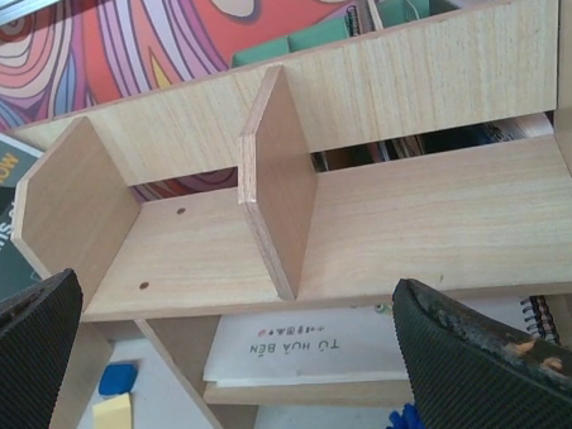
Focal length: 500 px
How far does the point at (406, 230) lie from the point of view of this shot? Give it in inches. 14.1 in.
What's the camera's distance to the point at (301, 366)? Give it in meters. 0.434 m.
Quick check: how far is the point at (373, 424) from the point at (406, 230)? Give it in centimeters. 26.3 cm.
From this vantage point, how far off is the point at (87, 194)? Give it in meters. 0.422 m.
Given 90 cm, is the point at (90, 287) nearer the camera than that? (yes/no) Yes.
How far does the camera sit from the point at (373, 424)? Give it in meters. 0.521 m.
